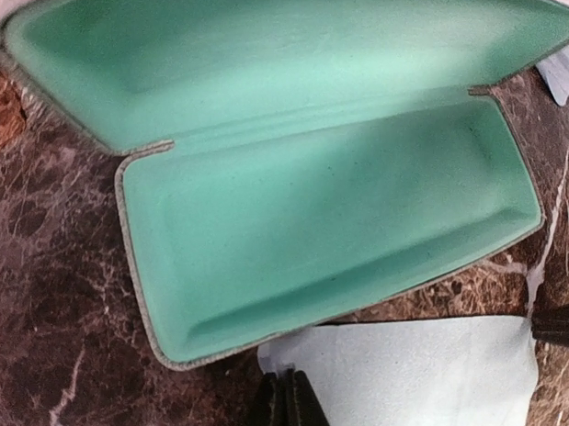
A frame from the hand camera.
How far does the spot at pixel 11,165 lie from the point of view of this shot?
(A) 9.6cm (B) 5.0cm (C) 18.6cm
A
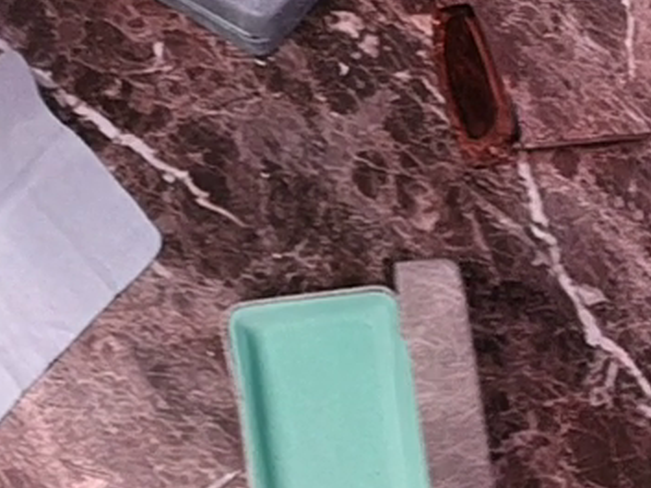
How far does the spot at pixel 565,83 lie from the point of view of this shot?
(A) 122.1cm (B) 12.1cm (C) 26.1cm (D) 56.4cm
C
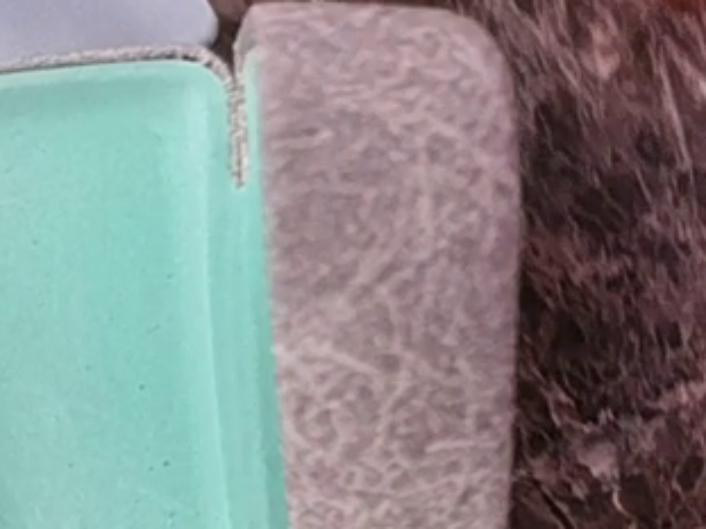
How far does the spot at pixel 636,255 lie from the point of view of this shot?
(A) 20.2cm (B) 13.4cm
A
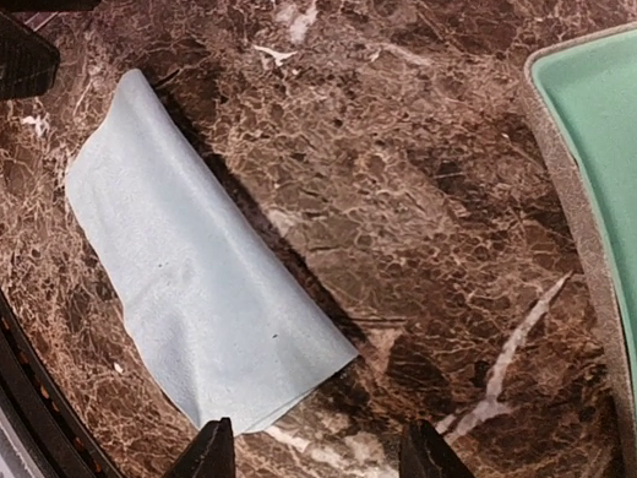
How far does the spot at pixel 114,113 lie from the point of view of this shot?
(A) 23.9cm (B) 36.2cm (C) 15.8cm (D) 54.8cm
C
